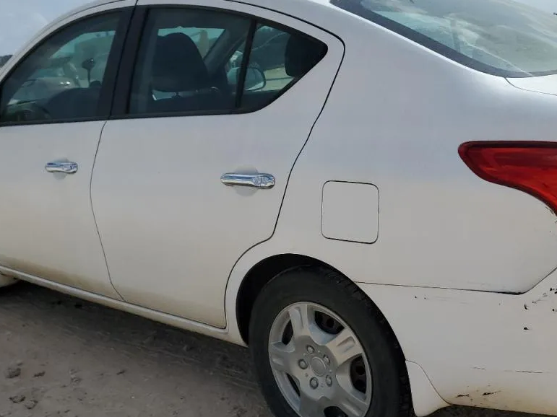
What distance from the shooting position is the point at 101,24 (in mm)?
3760

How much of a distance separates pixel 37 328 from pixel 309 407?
7.14 ft

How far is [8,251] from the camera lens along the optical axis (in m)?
4.32

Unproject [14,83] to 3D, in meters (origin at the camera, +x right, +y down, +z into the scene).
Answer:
(-1.44, -0.68, 4.28)

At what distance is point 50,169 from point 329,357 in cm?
183

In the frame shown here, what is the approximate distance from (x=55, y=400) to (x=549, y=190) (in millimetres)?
2513

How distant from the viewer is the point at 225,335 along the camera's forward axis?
10.5 feet

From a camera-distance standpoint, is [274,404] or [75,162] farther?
[75,162]

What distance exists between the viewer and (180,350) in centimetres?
400

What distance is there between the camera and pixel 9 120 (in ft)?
13.9

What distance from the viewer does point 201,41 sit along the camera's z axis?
10.7 ft

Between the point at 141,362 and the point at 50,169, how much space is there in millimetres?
1068

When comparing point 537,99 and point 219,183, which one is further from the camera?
point 219,183

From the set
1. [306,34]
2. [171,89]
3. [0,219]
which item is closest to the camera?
[306,34]

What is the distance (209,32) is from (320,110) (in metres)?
0.79

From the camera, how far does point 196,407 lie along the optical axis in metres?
3.38

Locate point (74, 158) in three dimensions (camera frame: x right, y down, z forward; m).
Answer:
(-0.97, -0.24, 3.69)

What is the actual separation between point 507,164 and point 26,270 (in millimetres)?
2993

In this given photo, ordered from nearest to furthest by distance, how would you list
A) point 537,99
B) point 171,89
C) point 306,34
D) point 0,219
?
point 537,99
point 306,34
point 171,89
point 0,219

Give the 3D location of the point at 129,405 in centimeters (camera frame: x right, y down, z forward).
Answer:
(-67, 90, 345)

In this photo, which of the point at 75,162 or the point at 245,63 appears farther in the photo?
the point at 75,162

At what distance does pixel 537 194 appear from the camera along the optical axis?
6.97 feet

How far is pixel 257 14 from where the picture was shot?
3.03m
